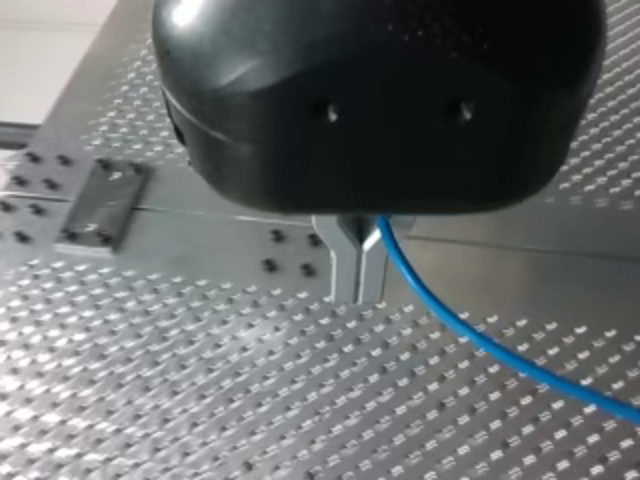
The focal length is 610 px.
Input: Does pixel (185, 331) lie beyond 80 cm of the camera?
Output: No.
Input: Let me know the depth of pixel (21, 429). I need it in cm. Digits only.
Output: 40.3
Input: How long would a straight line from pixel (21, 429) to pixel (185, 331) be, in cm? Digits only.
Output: 12.4
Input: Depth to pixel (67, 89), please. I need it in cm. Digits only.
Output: 62.3
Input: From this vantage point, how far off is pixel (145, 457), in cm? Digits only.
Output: 38.7
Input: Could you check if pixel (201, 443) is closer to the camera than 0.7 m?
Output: Yes.
